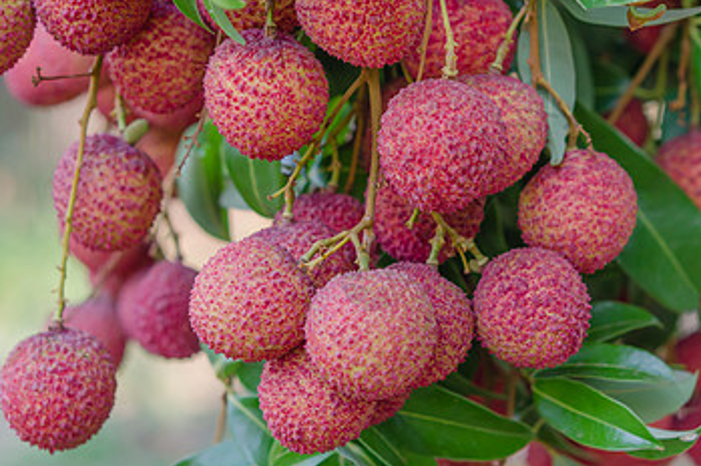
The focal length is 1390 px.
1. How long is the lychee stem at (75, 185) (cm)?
7.4 centimeters
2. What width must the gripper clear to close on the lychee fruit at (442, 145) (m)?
0.031 meters
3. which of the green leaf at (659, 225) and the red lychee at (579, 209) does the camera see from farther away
the green leaf
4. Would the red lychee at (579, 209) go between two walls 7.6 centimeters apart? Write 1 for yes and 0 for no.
1
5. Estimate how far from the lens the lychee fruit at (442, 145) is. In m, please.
0.325 meters
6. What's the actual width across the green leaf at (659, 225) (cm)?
2.9 centimeters
